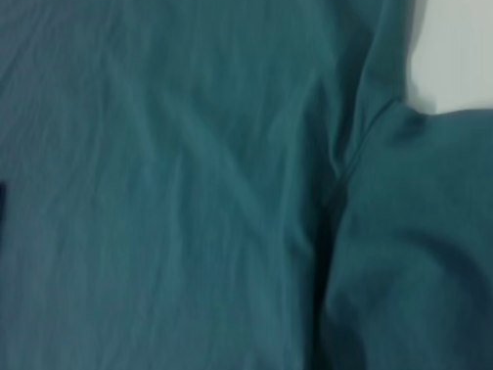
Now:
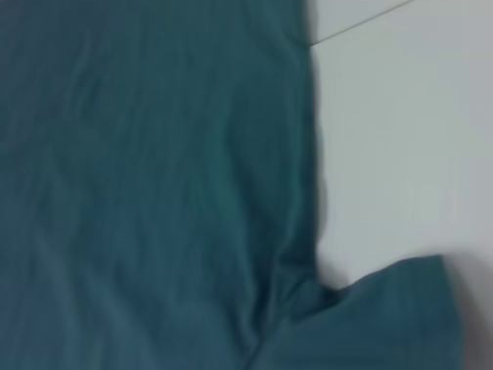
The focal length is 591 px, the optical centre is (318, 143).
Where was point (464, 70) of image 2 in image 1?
out of view
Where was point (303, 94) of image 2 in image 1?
out of view
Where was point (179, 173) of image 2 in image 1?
out of view
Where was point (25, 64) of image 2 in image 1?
out of view
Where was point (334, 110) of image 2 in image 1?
out of view
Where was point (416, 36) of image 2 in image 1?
out of view
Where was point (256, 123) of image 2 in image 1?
out of view
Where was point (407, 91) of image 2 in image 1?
out of view
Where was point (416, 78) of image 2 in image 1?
out of view
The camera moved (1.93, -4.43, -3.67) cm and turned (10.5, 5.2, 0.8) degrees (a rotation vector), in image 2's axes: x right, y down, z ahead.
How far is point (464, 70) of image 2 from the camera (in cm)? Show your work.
In image 1: out of view, so can't triangulate
Depth ≈ 32.0 cm
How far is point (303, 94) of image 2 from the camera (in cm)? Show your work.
In image 1: out of view, so can't triangulate
Depth ≈ 37.1 cm
